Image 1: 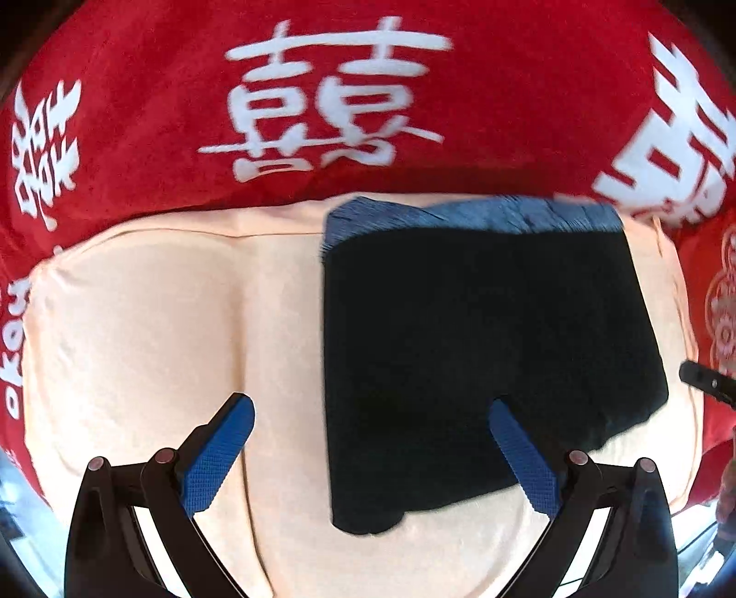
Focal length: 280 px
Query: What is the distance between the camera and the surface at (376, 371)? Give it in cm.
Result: 14.8 centimetres.
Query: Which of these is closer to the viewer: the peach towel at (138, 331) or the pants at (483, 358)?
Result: The pants.
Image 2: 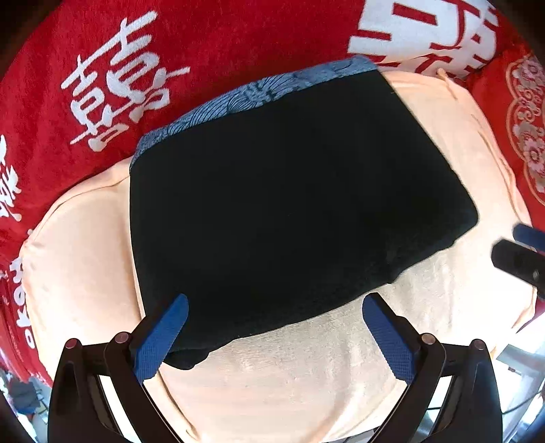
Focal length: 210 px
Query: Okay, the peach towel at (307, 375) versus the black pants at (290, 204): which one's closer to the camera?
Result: The black pants.
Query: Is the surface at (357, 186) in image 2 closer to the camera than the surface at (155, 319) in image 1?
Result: Yes.
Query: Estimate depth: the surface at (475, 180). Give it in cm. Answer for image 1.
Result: 22.7 centimetres.
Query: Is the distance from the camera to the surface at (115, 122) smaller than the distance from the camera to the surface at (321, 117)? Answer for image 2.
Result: No.
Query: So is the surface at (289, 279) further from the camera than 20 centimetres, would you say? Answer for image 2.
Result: No.
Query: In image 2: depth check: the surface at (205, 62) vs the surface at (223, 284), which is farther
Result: The surface at (205, 62).
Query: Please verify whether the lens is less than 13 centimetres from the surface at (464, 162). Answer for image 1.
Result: No.
